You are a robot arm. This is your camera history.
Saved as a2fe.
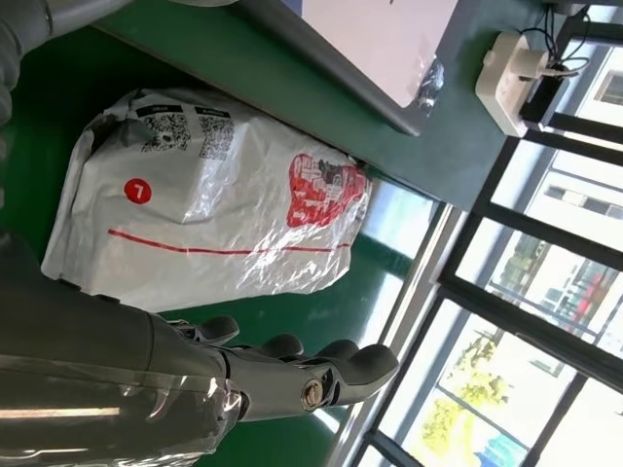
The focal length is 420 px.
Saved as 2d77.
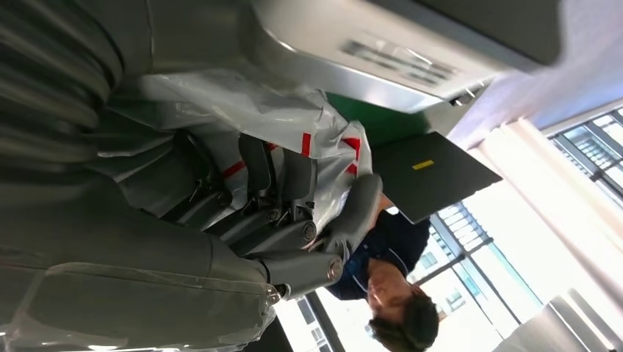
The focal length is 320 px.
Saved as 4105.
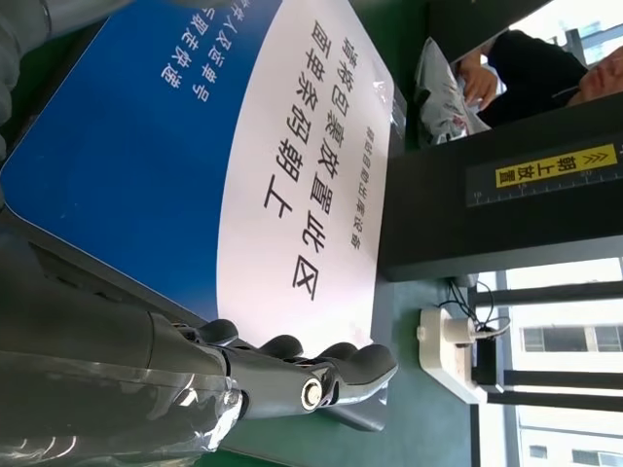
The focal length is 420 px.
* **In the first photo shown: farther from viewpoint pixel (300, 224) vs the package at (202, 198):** Pixel (300, 224).
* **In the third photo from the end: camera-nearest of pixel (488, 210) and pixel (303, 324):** Pixel (303, 324).
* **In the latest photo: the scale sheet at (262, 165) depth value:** 329 mm.
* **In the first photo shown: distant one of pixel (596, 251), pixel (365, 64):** Pixel (596, 251).
